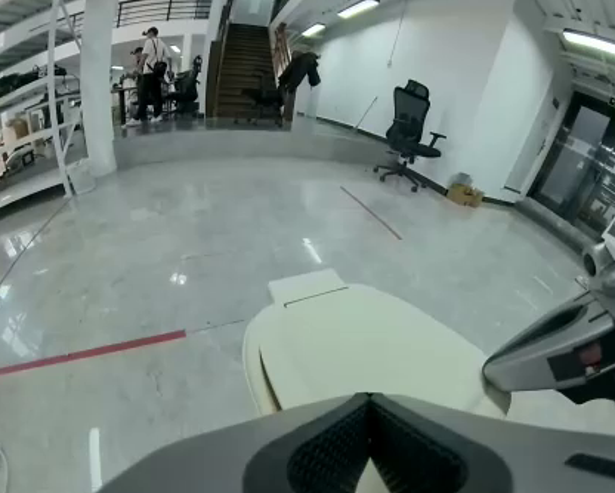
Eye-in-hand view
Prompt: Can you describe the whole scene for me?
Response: This is a wide-angle view of a bright indoor space with white walls and a glossy grey floor marked with red lines. A cream-coloured object shaped like a toilet with its lid down sits in the foreground, with dark gripper parts at the bottom edge. Further back there are black office chairs, a staircase and people standing near a work area.

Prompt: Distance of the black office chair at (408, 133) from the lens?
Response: 2.32 metres

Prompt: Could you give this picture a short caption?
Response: A robot's gripper hovers over a pale toilet-shaped object in a bright indoor space with a shiny floor.

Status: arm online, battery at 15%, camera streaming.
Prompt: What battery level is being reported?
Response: The battery is reported at 15%.

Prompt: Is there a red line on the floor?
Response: Yes, there is a red line on the glossy floor.

